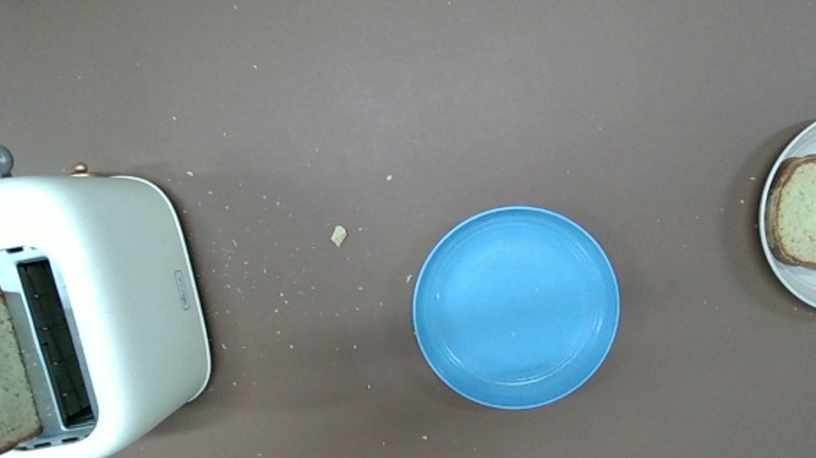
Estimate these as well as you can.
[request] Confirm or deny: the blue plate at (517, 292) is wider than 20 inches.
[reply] No
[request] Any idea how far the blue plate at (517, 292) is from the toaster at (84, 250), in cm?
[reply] 37.1
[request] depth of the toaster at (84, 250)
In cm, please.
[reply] 40.0
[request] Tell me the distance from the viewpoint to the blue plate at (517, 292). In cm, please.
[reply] 55.2
